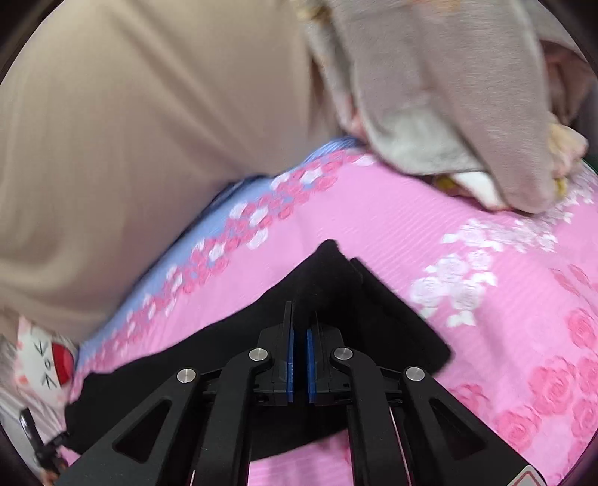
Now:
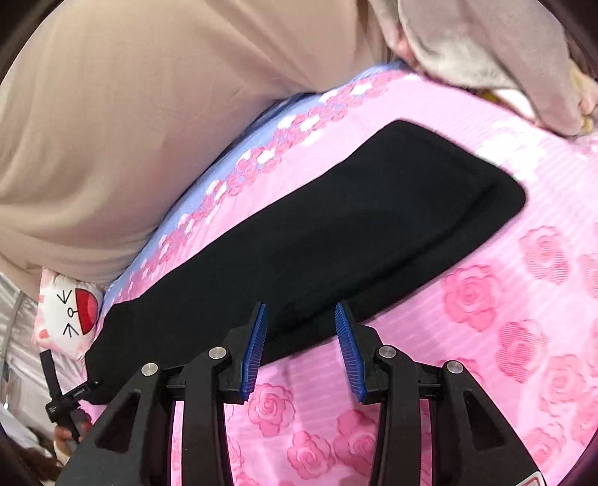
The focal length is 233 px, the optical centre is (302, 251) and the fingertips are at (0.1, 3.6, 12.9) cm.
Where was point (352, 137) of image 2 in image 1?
[293, 247]
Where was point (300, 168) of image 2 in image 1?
[244, 277]
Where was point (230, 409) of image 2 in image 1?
out of view
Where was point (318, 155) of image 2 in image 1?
[261, 265]
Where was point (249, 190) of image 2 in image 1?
[200, 292]
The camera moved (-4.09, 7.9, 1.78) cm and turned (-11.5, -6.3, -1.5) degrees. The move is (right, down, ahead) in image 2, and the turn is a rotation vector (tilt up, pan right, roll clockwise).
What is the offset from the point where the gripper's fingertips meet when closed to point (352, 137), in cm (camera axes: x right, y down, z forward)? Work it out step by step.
In image 1: (293, 247)
Lens distortion: too large to triangulate
Depth by eye: about 25.7 cm
Right of the camera: about 6.2 cm
Down from the camera: about -14.1 cm
Offset = (right, down, depth) - fingertips = (6.2, -14.1, 25.7) - (0.1, 3.6, 12.9) = (6.1, -17.7, 12.8) cm
Between the fingers? no
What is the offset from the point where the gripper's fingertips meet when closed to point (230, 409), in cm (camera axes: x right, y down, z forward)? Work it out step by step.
In image 1: out of view, so can't triangulate
Depth by eye: about 15.6 cm
Right of the camera: about -6.1 cm
Down from the camera: about 13.4 cm
Offset = (right, down, depth) - fingertips = (-6.1, 13.4, 15.6) - (0.1, 3.6, 12.9) = (-6.2, 9.8, 2.7) cm
Between the fingers? no
